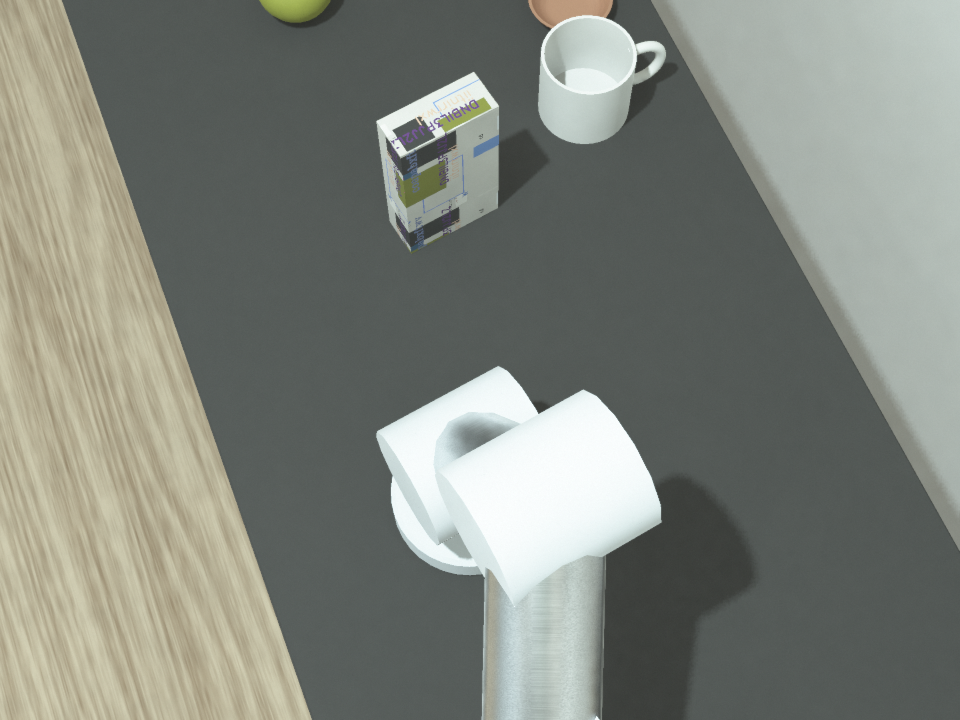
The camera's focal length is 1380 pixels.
### Give the depth of the mug at (590, 68) relative to the camera. Answer in a sentence.
The mug at (590, 68) has a depth from the camera of 137.6 cm.

### The box at (441, 161): less than 200 cm from camera? Write 1 for yes and 0 for no.
1

### The box at (441, 161) to the mug at (590, 68), how far? Answer in a sentence.
The mug at (590, 68) lies at a distance from the box at (441, 161) of about 26.6 cm.

### Which is more close to camera, the spot at (578, 28) or the spot at (387, 450)? Answer in a sentence.
In the depth comparison of the spot at (578, 28) and the spot at (387, 450), the closer one is the spot at (387, 450).

### How far is the spot at (450, 564) from where the picture was taken? Answer in a sentence.
The z-distance from the camera to the spot at (450, 564) is 114.6 cm.

